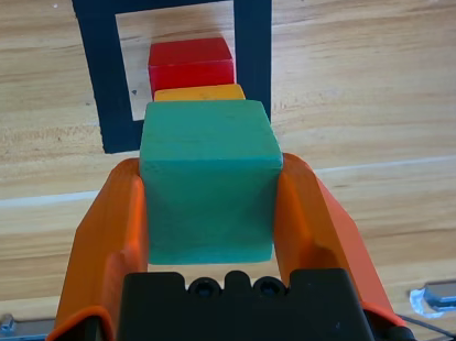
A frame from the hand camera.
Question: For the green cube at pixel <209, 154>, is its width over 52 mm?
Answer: nope

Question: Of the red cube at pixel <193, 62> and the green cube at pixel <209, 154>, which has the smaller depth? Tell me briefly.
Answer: I'd say the green cube.

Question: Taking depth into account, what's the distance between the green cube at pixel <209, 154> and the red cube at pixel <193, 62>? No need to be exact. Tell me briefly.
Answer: Roughly 89 mm in a straight line.

